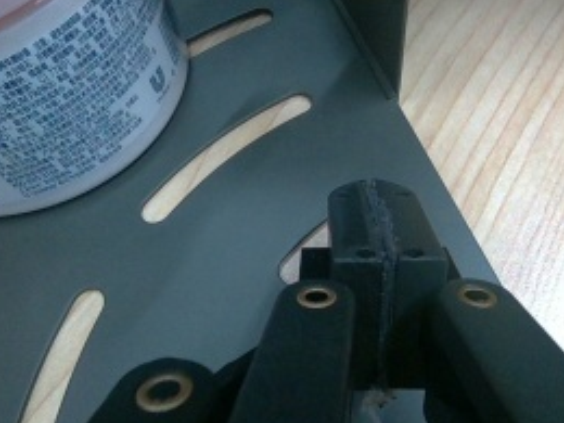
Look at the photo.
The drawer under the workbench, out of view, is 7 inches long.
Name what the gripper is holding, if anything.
Nothing
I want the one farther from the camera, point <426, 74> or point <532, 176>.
point <426, 74>
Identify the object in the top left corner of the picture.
It is a round container with small printed text on its side.
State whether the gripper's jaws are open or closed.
Closed
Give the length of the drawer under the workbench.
7 inches
